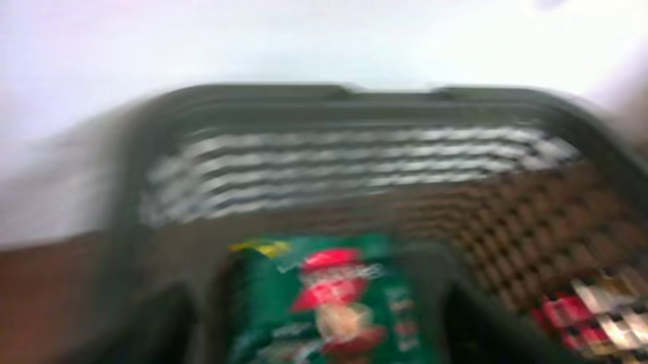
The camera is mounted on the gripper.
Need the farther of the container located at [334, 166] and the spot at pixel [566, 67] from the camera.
The farther one is the spot at pixel [566, 67].
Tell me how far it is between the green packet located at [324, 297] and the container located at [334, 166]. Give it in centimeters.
That's roughly 13.3 cm.
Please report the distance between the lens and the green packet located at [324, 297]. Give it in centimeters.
32.7 cm from the camera.
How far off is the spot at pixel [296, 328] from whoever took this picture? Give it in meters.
Roughly 0.308 m.
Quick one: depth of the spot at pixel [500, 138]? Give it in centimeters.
I'd say 36.6 cm.
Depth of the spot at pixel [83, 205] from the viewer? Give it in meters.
Somewhere near 0.397 m.
